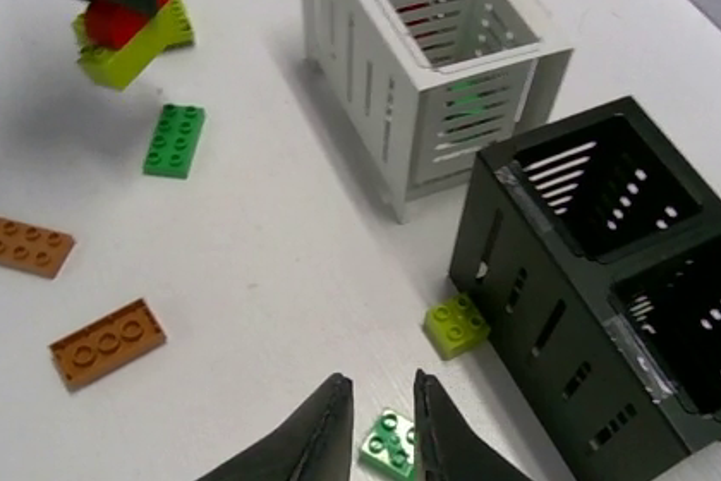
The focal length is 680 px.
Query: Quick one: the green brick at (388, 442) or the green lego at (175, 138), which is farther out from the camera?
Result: In this photo, of the green lego at (175, 138) and the green brick at (388, 442), the more distant one is the green lego.
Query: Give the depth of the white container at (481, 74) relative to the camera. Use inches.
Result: In this image, the depth of the white container at (481, 74) is roughly 15.5 inches.
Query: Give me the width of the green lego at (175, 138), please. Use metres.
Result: The green lego at (175, 138) has a width of 0.033 metres.
